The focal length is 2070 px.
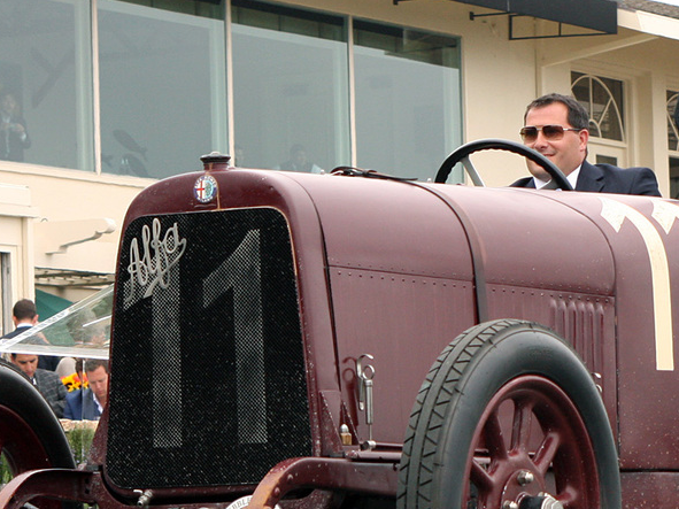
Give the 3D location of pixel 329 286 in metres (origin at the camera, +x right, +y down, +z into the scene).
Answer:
(-0.02, 0.08, 4.96)

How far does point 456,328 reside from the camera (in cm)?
517

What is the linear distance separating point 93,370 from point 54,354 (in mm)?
1264

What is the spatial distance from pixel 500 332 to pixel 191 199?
1071 mm

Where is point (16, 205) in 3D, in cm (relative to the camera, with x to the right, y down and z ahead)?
(-329, -51, 2159)

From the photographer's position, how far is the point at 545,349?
179 inches

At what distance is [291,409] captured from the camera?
499 centimetres

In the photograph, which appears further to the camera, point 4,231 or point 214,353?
point 4,231

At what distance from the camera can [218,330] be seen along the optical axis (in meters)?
5.15

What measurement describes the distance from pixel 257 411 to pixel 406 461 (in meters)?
0.85

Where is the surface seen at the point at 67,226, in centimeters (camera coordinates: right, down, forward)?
(-308, -31, 2394)

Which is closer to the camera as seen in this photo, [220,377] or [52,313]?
[220,377]

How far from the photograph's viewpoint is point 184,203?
17.2ft

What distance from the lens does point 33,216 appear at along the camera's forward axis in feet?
72.6

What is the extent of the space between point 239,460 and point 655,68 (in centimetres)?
2799

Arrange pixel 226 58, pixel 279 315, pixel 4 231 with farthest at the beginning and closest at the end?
pixel 226 58
pixel 4 231
pixel 279 315

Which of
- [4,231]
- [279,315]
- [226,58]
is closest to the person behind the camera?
[279,315]

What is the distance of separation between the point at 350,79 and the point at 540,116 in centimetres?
2098

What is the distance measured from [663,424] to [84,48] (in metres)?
20.3

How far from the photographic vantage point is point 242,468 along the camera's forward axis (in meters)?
5.08

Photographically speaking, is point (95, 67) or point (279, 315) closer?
point (279, 315)

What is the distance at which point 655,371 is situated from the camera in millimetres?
5373

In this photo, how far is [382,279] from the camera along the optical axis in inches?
199
